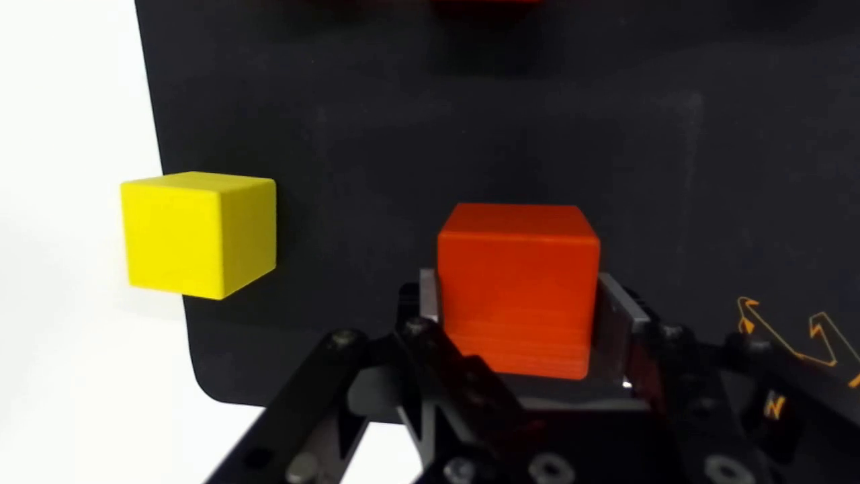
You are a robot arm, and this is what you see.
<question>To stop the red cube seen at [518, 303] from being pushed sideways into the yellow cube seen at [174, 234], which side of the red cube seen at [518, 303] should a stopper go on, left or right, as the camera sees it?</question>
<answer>Left</answer>
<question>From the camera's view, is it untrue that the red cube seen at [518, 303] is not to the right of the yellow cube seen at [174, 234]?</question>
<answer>Yes</answer>
